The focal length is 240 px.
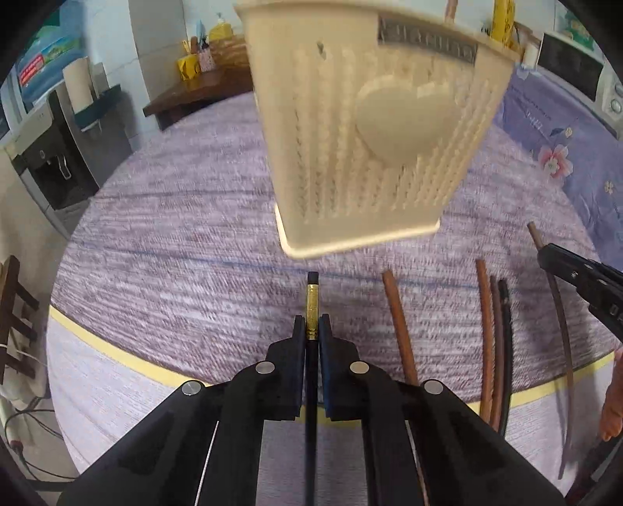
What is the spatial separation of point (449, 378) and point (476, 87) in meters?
0.165

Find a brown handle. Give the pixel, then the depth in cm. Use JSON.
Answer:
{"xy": [397, 315], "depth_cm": 14.0}

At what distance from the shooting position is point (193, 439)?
4.8cm

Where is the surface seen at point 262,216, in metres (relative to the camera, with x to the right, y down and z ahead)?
(-0.041, -0.037, 0.191)

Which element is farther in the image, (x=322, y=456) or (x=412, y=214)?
(x=412, y=214)

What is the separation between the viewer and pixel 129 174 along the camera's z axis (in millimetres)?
248

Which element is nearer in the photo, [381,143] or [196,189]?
[381,143]

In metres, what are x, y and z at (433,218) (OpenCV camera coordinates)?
(0.095, -0.034, 0.169)

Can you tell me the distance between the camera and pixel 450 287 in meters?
0.152

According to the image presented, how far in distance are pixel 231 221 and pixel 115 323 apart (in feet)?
0.431

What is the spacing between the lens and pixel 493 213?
0.194 metres

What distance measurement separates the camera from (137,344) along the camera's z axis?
130 millimetres

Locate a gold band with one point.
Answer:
(312,302)

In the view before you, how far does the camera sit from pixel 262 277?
16.0cm

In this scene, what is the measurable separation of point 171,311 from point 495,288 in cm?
24.4

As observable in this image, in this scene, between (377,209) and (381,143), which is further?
(377,209)

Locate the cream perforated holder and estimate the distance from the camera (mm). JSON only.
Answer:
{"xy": [374, 129], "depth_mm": 92}

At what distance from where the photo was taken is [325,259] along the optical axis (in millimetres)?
167

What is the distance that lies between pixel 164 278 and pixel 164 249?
0.030 metres

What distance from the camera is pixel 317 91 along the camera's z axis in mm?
74
